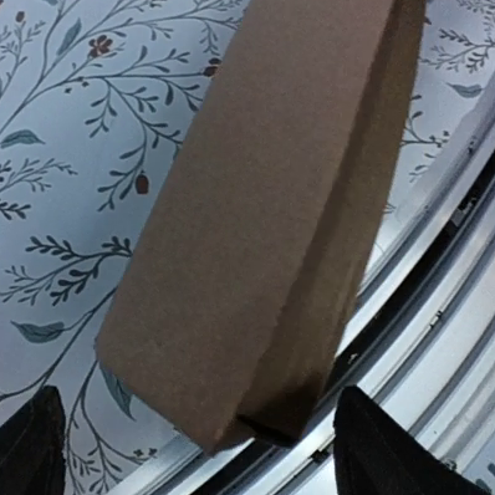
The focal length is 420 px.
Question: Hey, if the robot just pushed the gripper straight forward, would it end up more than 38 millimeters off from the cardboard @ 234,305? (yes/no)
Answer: No.

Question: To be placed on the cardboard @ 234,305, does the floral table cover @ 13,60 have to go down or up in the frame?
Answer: Down.

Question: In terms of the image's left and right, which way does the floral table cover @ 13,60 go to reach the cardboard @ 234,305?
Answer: Right.

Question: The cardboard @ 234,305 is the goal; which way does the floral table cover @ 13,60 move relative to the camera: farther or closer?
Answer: Closer.

